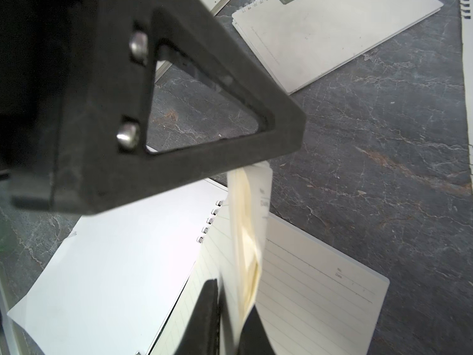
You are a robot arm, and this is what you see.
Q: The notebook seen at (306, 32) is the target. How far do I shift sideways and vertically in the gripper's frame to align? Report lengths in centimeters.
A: 10.8 cm to the right, 12.2 cm up
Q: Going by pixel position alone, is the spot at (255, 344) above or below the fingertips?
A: below
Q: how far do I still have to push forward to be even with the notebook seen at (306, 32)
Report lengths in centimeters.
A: 27.7 cm
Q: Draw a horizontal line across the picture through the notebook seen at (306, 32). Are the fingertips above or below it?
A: below
